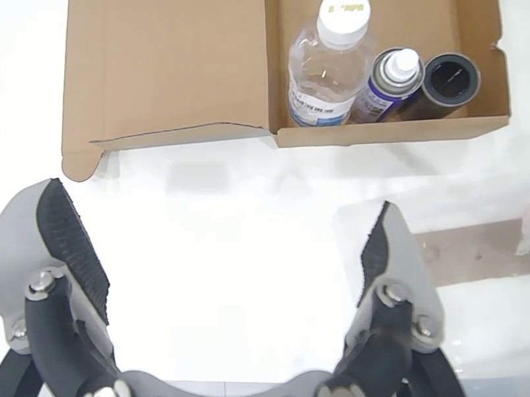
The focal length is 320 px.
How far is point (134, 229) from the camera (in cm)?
39.8
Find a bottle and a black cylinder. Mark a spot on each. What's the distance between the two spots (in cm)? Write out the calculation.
Bottle: pixel (332, 56), depth ≈ 20.7 cm
Black cylinder: pixel (452, 77), depth ≈ 28.3 cm
Difference across the image ≈ 13.8 cm
Depth difference = 28.3 - 20.7 = 7.6 cm
Straight-line distance = √(difference across the image² + depth difference²) = √(13.8² + 7.6²) = 15.8 cm
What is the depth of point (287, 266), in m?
0.361
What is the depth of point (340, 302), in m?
0.349
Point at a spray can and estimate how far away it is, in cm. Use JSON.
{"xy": [399, 67], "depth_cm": 24.3}
